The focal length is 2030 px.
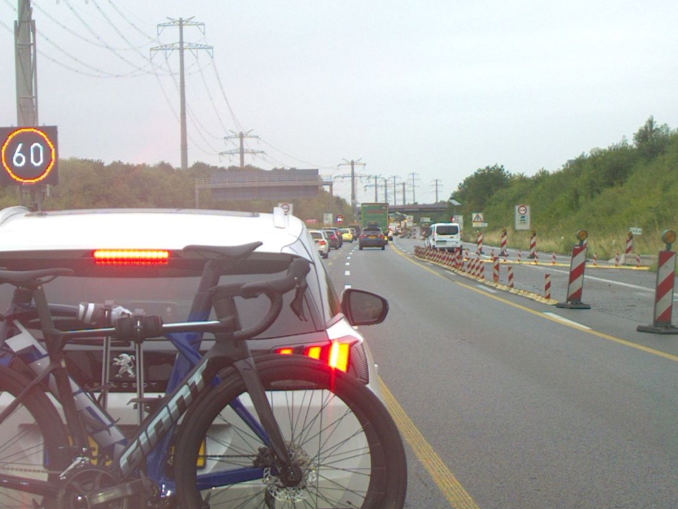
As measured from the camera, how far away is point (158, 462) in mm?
5841

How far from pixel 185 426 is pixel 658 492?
6.52 m

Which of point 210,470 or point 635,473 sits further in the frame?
point 635,473

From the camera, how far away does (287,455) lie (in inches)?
232

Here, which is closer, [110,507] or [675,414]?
[110,507]

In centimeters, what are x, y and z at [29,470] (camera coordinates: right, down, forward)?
(-98, 68, 640)

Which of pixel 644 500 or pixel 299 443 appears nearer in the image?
pixel 299 443

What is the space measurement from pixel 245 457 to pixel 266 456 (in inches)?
3.7

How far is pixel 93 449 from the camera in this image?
19.8 ft

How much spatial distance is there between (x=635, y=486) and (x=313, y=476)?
6273 millimetres

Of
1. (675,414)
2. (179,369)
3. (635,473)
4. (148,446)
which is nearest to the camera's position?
(148,446)

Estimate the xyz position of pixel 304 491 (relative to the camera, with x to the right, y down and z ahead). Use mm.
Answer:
(-100, 673, 5800)

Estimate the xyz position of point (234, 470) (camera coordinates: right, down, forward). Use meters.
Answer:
(-0.33, 0.69, 6.47)

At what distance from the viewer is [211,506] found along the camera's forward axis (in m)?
6.05

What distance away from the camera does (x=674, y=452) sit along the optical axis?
13.9m

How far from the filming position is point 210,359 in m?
6.10

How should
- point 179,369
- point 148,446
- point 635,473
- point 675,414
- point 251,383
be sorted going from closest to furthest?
1. point 148,446
2. point 251,383
3. point 179,369
4. point 635,473
5. point 675,414

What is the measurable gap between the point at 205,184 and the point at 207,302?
358 mm

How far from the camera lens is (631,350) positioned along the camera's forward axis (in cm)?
2540

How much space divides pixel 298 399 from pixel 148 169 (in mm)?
835

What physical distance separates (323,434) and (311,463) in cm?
23

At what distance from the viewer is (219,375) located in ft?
19.4

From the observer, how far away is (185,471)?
6.26 meters
